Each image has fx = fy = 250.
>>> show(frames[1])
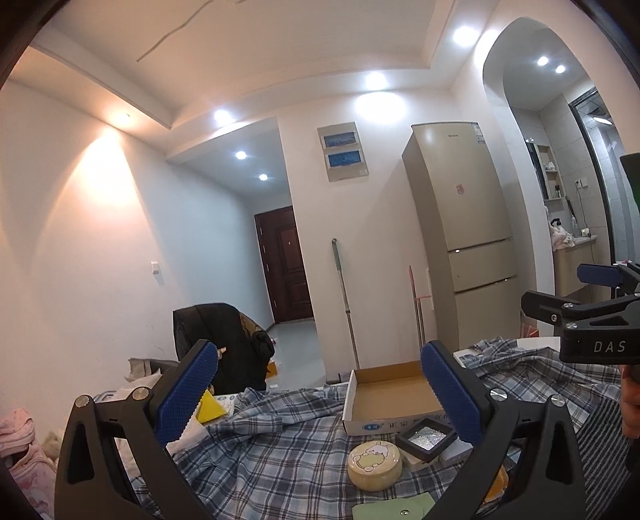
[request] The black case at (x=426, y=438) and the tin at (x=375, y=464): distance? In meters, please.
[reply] 0.10 m
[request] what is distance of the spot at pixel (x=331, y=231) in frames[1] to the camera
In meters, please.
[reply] 1.87 m
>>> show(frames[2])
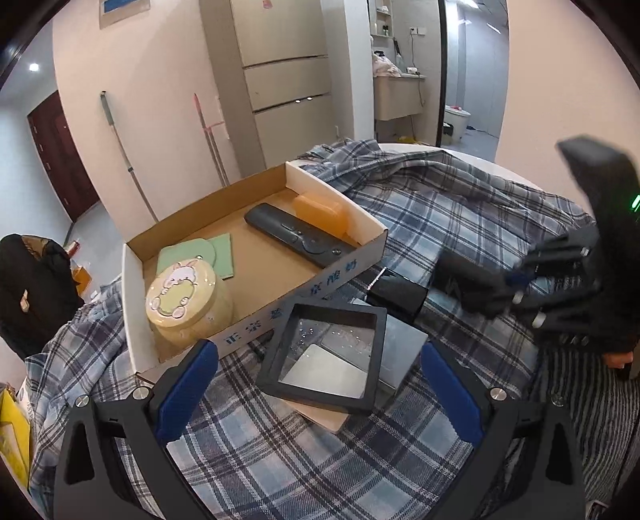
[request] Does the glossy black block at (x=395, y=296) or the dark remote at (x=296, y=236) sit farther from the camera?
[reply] The dark remote
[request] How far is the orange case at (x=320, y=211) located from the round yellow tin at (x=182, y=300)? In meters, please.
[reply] 0.16 m
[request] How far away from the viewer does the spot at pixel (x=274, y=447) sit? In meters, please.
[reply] 0.13 m
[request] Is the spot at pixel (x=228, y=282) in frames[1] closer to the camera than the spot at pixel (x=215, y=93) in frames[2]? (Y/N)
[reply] N
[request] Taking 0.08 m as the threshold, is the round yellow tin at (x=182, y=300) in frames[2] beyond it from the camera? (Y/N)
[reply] Y
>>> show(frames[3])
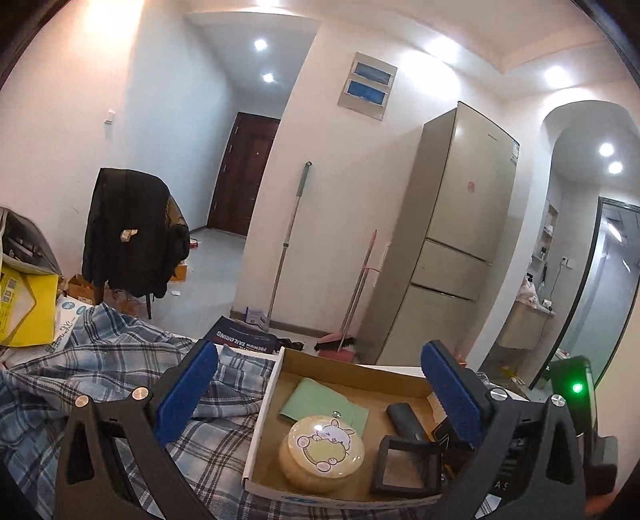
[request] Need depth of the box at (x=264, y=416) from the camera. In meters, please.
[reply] 0.19 m
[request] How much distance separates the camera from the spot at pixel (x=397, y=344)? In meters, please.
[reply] 1.34 m
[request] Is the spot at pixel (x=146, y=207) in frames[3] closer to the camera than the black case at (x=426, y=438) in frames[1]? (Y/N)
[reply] N
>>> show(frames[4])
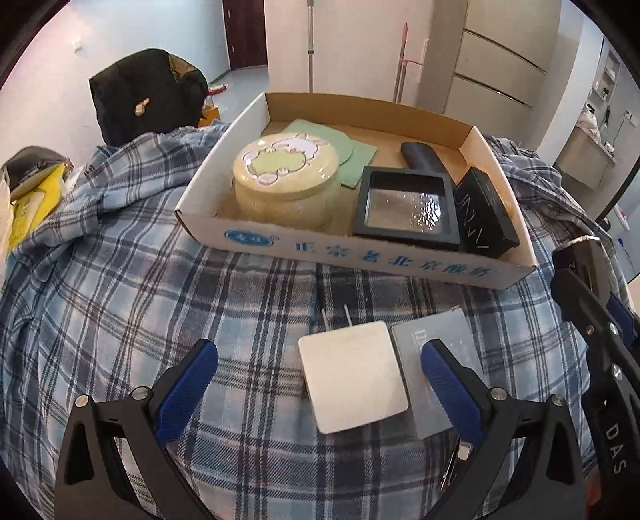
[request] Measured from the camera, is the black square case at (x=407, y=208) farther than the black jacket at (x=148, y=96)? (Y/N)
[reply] N
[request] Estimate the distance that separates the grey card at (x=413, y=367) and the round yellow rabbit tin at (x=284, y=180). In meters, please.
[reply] 0.12 m
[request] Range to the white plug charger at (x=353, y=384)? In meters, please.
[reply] 0.10 m
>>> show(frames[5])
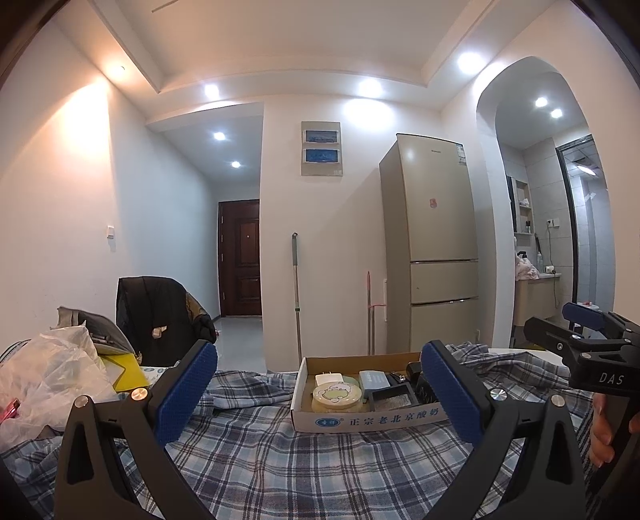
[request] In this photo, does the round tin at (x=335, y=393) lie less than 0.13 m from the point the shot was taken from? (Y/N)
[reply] N
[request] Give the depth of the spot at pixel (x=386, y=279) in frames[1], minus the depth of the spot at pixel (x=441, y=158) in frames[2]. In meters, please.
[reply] 1.52 m
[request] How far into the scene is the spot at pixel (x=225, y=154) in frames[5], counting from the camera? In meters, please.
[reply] 2.93 m
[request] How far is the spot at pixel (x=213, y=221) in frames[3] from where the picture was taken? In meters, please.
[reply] 4.03 m
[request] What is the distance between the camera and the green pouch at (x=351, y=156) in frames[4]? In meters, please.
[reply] 0.21 m
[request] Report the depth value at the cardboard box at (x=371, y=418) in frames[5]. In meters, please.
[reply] 0.27 m
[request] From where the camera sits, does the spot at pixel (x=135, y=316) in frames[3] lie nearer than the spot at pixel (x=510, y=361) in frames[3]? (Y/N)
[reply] Y
